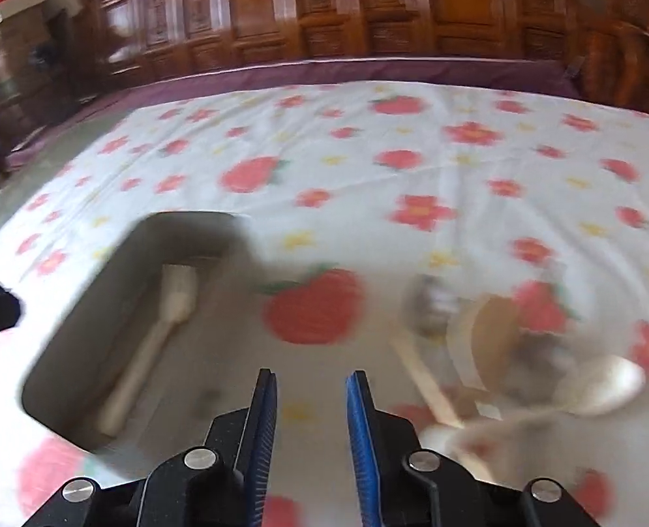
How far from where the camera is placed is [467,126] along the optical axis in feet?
1.58

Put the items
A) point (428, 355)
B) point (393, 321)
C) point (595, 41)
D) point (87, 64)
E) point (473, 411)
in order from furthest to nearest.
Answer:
point (87, 64) > point (595, 41) > point (393, 321) > point (428, 355) > point (473, 411)

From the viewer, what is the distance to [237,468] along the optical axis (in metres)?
0.07

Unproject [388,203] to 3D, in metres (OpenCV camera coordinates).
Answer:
(0.061, -0.057, 0.378)

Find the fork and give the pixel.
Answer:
(158, 334)

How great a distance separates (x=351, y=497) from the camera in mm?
194

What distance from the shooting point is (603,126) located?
0.46 m

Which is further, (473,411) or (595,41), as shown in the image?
(595,41)

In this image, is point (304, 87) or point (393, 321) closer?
point (393, 321)

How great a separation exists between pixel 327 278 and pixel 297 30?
119.6 cm

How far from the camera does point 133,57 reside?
1463 millimetres

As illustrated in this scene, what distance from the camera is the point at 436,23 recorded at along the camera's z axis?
3.419 ft

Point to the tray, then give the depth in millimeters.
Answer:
[73, 359], 264 millimeters

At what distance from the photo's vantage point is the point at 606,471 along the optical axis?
0.554 ft

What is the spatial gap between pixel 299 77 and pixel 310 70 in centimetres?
6.9

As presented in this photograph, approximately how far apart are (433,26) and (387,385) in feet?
3.87

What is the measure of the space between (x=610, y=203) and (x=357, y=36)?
1.07 m

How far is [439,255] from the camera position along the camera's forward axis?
318 millimetres

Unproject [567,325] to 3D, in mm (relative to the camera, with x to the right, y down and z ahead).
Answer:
(176, 42, 249)
